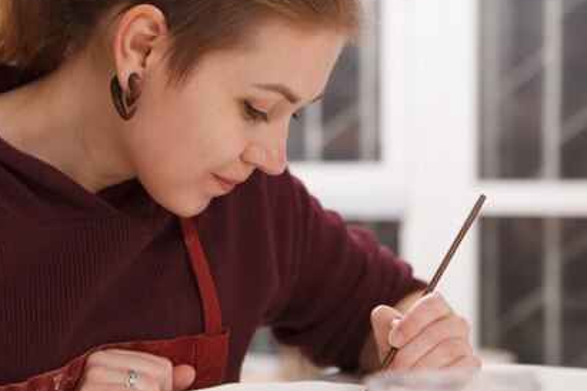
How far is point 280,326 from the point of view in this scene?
1.48m

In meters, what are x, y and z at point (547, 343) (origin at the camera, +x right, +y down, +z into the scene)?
(0.82, 0.48, 3.07)

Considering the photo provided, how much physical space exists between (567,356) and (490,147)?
2.34 feet

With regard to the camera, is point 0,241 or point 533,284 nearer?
point 0,241

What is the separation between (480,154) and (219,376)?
2.03 metres

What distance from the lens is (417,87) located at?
3116 mm

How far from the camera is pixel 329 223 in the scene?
56.9 inches

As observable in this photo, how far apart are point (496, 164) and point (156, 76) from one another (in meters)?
2.17

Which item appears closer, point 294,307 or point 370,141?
point 294,307

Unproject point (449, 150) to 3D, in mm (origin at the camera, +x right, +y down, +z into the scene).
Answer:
(501, -145, 3076)

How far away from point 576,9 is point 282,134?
2156mm

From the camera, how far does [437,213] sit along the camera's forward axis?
3.08 meters

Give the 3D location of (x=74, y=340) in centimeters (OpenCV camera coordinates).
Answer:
(-25, 17, 109)

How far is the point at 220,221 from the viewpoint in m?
1.30

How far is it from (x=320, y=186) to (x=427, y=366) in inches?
88.4

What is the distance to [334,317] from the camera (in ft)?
4.69

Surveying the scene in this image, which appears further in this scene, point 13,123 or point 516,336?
point 516,336

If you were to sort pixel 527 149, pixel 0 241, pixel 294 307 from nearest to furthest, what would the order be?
pixel 0 241
pixel 294 307
pixel 527 149

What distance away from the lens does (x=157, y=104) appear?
108 centimetres

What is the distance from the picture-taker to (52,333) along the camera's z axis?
42.0 inches

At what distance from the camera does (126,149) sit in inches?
45.6

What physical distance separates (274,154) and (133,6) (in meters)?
0.24

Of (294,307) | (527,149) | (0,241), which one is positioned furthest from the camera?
(527,149)
